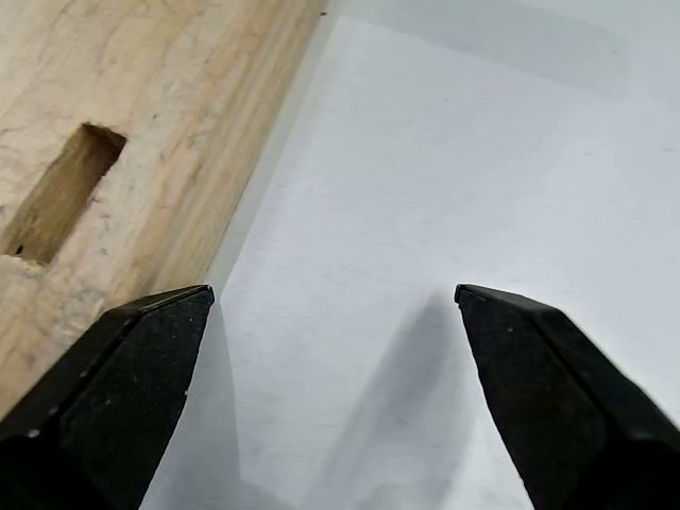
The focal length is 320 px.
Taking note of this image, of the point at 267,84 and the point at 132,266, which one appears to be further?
the point at 267,84

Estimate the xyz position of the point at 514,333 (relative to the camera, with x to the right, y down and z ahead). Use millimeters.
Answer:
(39, 13, 71)

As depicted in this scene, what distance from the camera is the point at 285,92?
0.419ft

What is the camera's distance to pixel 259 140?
119 millimetres

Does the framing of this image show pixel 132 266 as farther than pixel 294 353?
No

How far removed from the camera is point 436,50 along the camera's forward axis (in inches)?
5.48

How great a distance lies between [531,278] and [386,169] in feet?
0.215

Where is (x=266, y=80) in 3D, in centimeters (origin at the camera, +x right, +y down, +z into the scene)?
(-2.4, -6.6, 11.0)

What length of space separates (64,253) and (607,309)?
0.163 m

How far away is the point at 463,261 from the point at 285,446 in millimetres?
85

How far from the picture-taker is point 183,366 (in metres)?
0.079

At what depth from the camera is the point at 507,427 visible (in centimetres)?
7.5

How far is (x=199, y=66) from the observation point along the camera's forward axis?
0.093 m

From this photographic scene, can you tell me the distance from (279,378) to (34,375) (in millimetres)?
60

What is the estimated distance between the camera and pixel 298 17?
121mm

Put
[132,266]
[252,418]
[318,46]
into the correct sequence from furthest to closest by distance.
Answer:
1. [318,46]
2. [252,418]
3. [132,266]

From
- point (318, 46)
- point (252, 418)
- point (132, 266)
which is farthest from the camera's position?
point (318, 46)

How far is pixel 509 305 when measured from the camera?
7.3cm

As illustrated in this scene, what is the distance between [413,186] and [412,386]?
72mm

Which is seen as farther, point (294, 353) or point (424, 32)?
point (424, 32)

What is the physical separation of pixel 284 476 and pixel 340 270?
66 mm

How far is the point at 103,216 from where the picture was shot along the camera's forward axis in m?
0.079

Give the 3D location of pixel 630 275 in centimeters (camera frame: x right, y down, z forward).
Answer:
(10.4, 0.0, 11.4)
